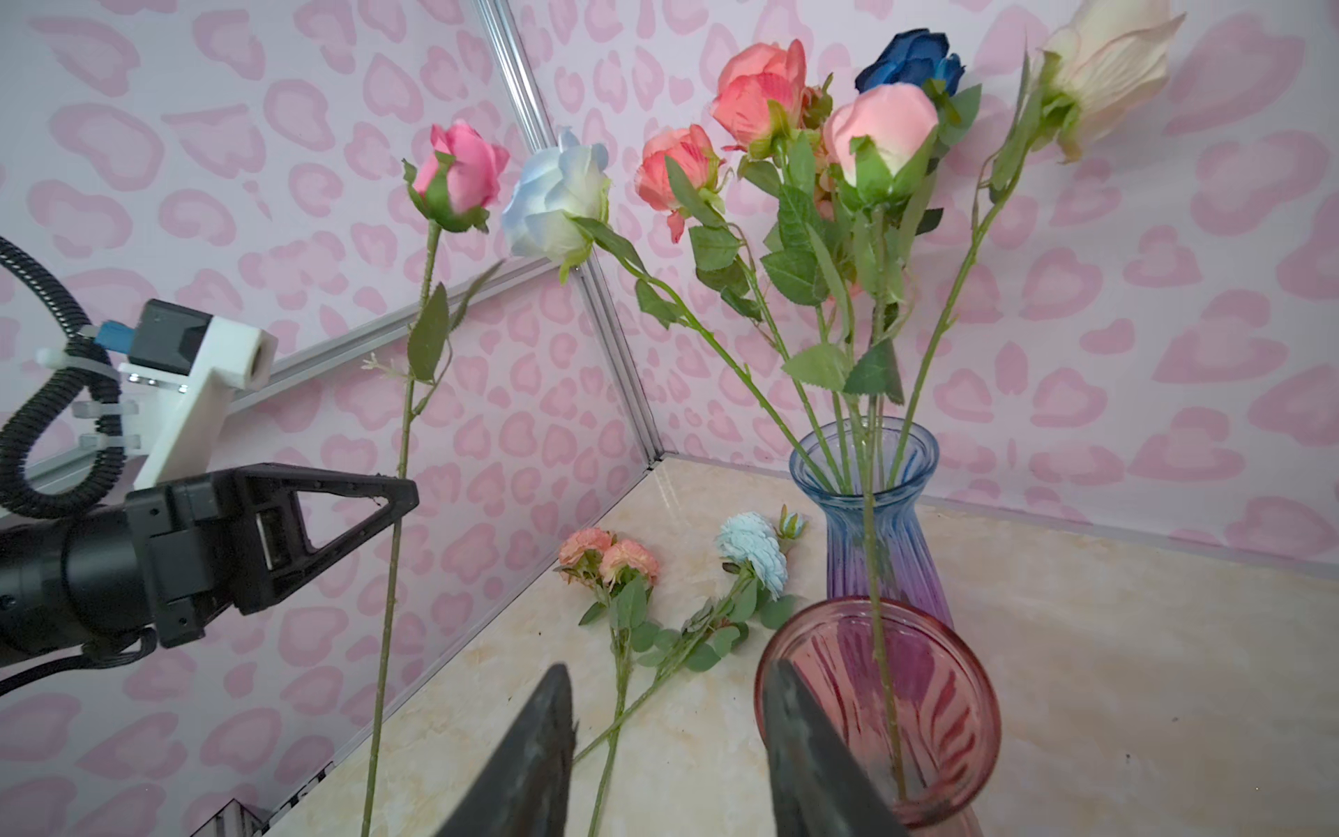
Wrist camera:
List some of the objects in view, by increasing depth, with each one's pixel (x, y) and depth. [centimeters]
1. pink glass vase: [948, 719], 20.7 cm
2. white artificial rose: [1112, 55], 26.2 cm
3. light blue artificial rose: [563, 181], 28.4 cm
4. blue purple glass vase: [915, 582], 35.3 cm
5. dark blue artificial rose: [914, 56], 35.5 cm
6. light blue artificial rose: [750, 538], 53.0 cm

